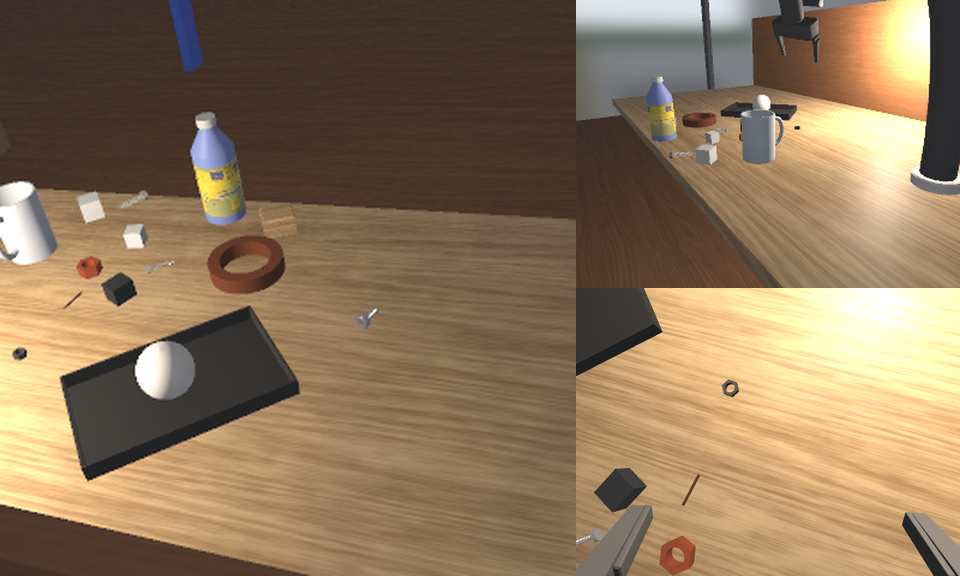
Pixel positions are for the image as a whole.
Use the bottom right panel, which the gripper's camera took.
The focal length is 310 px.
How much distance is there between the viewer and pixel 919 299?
0.337 m

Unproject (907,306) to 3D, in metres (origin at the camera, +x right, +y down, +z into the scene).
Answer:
(0.146, -0.132, 0.338)

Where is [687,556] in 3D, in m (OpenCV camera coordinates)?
(-0.083, 0.128, 0.321)

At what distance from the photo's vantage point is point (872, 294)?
1.121 feet

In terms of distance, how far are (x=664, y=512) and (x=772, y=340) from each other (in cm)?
22.5

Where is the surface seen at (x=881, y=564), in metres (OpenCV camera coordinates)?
(0.113, 0.133, 0.320)

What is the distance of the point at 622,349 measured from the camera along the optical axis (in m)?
0.357

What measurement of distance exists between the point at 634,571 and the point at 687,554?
0.073 metres

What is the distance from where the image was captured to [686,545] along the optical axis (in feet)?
1.067

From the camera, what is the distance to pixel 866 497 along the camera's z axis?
326 mm

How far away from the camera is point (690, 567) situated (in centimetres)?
33.6

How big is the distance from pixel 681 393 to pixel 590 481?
146mm

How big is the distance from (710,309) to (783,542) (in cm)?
27.0

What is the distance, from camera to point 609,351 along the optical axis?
0.347 metres

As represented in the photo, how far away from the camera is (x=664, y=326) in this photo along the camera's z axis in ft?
1.183

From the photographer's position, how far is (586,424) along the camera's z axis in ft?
1.181
